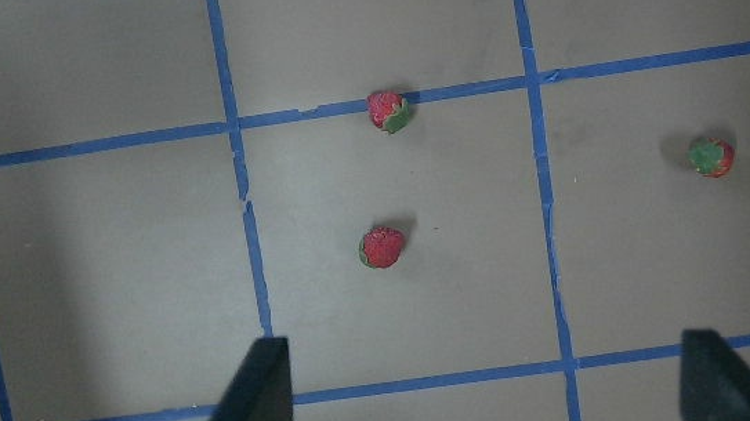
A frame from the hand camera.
distance camera to the strawberry at (390, 109) (centimeters) = 49.0
the strawberry at (390, 109) breadth (centimeters) = 2.9
